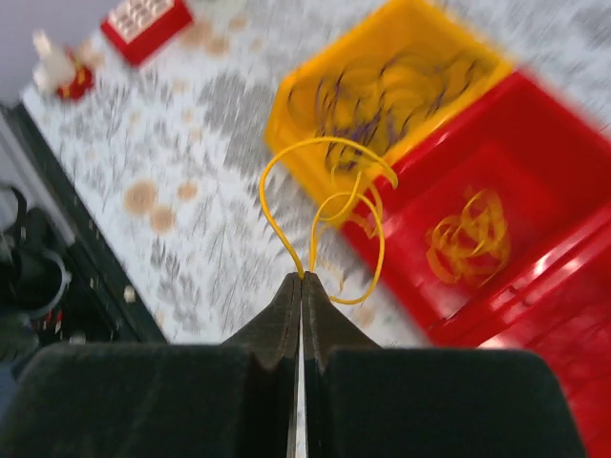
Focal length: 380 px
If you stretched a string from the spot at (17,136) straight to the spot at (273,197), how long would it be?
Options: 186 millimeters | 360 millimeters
360 millimeters
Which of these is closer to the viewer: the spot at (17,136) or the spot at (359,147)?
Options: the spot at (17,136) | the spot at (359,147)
the spot at (359,147)
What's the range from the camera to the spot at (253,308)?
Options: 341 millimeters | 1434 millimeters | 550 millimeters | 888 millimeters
341 millimeters
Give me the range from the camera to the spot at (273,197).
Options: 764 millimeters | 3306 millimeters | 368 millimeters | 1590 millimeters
368 millimeters
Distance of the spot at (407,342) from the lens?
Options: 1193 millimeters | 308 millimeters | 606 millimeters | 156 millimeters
308 millimeters
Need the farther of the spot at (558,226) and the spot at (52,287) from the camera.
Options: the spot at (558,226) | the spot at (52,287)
the spot at (52,287)
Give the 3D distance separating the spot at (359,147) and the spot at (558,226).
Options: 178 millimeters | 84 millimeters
178 millimeters
